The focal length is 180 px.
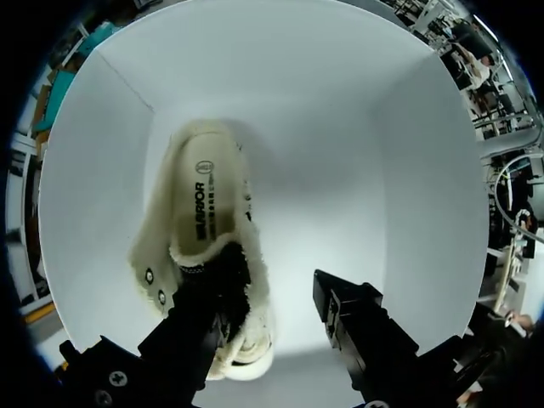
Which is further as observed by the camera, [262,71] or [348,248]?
[348,248]

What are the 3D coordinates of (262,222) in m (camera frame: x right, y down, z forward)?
(-0.015, 0.013, 0.177)

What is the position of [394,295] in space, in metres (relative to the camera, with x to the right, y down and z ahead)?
(0.147, 0.108, 0.170)

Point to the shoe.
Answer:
(205, 230)

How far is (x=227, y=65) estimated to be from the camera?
12.4cm

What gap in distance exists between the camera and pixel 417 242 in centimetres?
14.1

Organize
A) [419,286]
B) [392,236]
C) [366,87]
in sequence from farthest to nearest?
[392,236]
[366,87]
[419,286]

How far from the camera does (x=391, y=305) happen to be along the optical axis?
0.566ft

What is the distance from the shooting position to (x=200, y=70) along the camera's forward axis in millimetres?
122

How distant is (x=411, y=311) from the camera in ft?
0.440

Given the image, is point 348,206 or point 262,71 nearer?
point 262,71

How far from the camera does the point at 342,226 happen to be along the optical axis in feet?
0.623

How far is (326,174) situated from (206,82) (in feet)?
0.540

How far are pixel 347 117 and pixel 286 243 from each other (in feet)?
0.563

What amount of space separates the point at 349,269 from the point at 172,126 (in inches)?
10.40

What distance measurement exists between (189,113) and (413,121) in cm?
24.3

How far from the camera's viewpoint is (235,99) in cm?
17.4

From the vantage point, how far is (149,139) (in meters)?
0.158
